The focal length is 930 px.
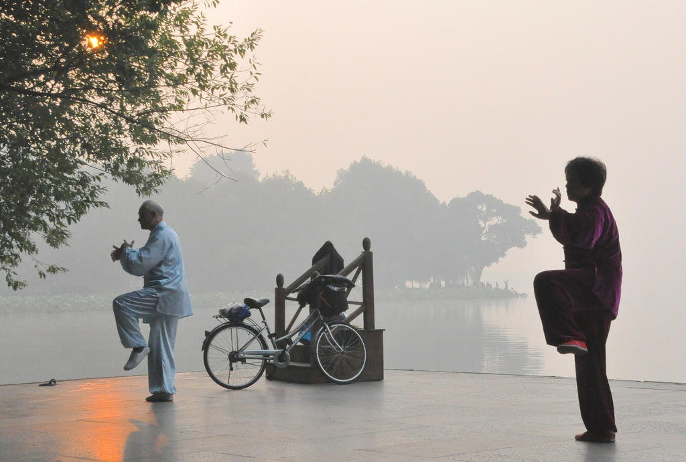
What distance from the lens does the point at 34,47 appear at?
37.9 ft

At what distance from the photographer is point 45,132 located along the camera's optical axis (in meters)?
13.1

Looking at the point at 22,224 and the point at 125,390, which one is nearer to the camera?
the point at 125,390

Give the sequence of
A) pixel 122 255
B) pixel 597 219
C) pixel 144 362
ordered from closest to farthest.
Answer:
pixel 597 219, pixel 122 255, pixel 144 362

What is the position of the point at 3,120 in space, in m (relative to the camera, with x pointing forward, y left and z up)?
(12.73, 4.65, 1.51)

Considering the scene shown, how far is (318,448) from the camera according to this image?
225 inches

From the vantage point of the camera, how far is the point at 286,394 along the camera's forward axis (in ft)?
30.7

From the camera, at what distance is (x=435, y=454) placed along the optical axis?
17.8ft

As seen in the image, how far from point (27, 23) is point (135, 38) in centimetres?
151

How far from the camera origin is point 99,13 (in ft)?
36.5

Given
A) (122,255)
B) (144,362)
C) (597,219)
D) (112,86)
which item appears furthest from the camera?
(144,362)

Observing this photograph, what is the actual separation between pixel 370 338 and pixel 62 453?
17.7 feet

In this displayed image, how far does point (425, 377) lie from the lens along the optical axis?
11.2m

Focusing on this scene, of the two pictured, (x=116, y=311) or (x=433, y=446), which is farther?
(x=116, y=311)

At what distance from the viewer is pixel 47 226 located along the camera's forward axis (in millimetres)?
14062

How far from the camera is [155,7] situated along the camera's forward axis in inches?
424

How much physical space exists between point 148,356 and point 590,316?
4573 millimetres

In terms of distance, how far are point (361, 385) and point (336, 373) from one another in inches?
12.6

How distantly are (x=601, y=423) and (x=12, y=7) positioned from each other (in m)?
8.61

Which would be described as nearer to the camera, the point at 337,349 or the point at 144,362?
the point at 337,349

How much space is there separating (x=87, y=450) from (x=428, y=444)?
211 centimetres

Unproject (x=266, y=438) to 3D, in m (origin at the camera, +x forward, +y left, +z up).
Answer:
(6.17, 0.51, -1.38)

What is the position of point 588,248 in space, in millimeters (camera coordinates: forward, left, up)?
(5656, -1490, -108)
